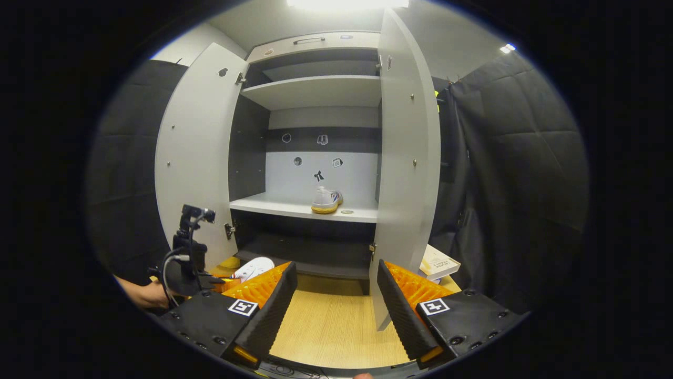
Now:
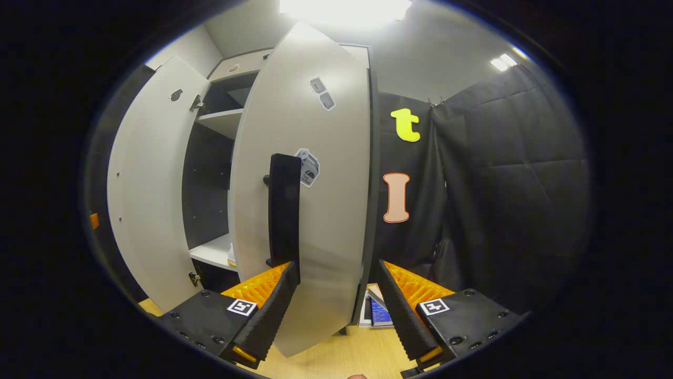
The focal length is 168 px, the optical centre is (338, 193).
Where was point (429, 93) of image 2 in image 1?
[447, 72]
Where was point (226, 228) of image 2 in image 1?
[264, 187]
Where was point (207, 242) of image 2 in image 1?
[247, 197]
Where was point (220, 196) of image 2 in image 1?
[260, 156]
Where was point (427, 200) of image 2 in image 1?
[451, 168]
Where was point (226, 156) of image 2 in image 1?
[265, 124]
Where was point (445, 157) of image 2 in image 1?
[466, 128]
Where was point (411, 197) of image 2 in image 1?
hidden
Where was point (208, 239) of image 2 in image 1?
[247, 195]
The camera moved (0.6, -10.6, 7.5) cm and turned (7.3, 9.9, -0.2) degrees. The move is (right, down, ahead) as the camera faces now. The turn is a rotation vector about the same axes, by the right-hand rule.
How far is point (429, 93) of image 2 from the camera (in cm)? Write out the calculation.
Same point in image 1: (447, 72)
Lens distortion: too large to triangulate
Depth ≈ 102.5 cm
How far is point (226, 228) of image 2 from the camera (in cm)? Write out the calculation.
Same point in image 1: (264, 187)
Lens distortion: too large to triangulate
Depth ≈ 57.3 cm
